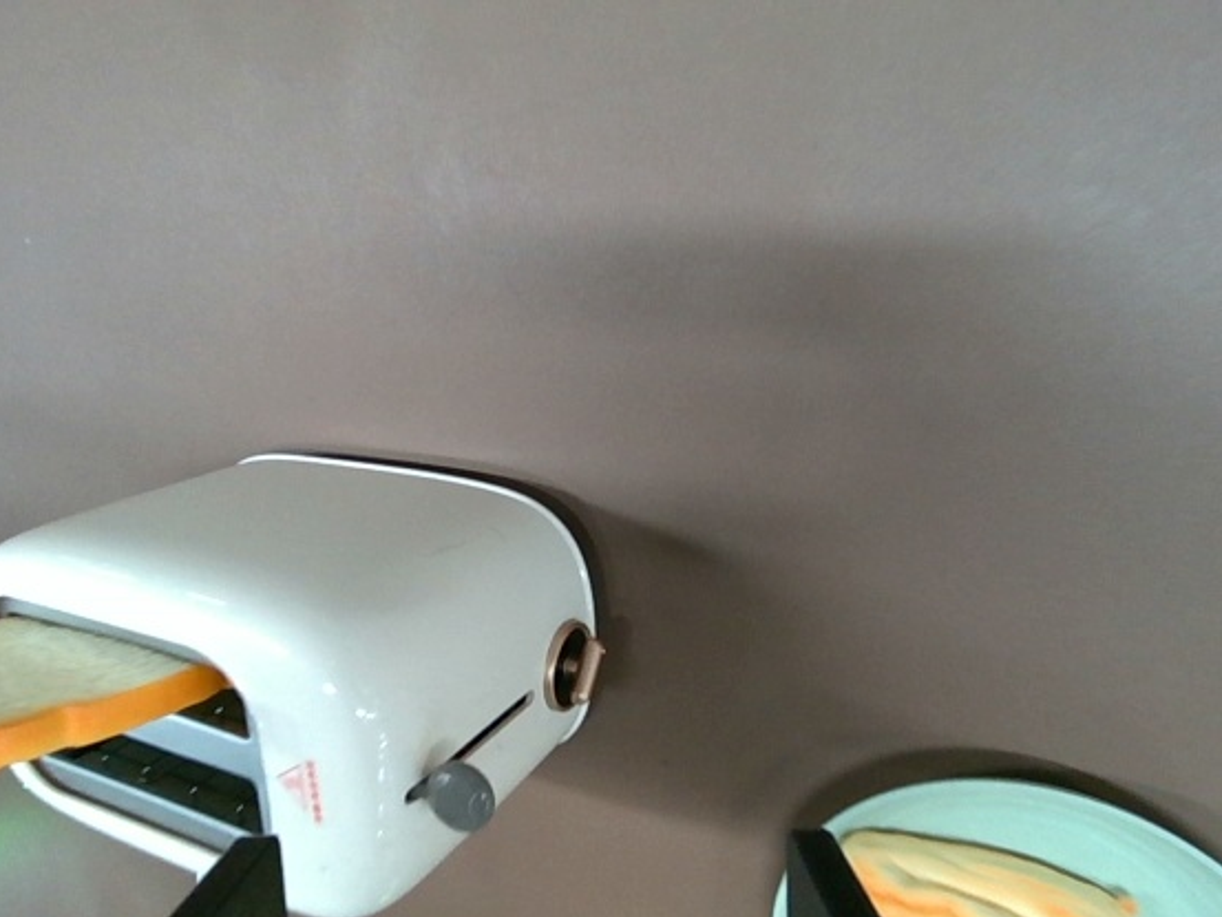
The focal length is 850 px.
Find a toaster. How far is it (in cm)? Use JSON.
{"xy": [394, 617], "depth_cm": 28.8}
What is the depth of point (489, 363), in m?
0.391
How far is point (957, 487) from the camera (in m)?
0.318
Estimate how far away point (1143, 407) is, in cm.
28.5
